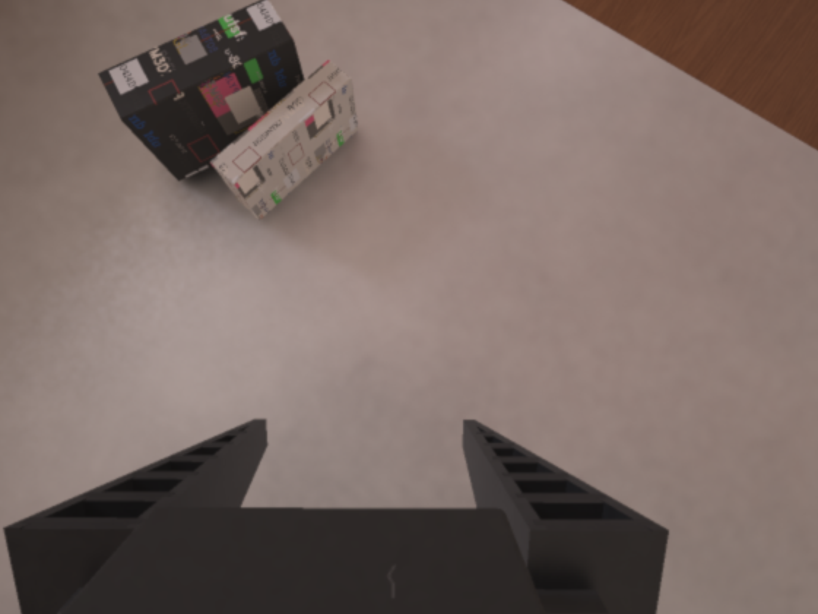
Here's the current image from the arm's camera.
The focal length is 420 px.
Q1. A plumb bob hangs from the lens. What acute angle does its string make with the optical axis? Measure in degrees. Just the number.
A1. 14

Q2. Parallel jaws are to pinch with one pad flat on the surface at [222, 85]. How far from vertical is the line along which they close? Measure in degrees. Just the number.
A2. 90

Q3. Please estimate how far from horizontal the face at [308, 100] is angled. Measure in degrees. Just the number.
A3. 0

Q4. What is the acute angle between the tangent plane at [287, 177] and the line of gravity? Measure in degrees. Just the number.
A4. 0

